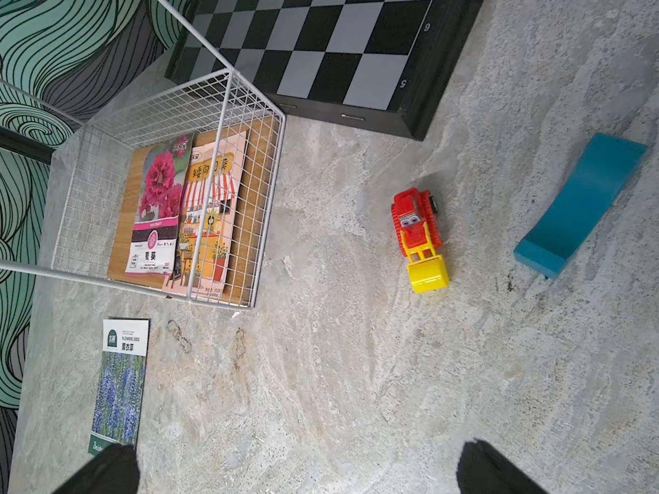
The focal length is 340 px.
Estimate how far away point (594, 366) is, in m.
0.194
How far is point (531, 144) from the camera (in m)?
0.232
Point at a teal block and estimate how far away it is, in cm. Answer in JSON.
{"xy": [609, 161], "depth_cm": 19.0}
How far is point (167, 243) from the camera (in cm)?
41.9
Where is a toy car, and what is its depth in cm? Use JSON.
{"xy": [414, 209], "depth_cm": 24.5}
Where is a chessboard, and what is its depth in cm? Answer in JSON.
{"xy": [344, 41], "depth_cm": 29.2}
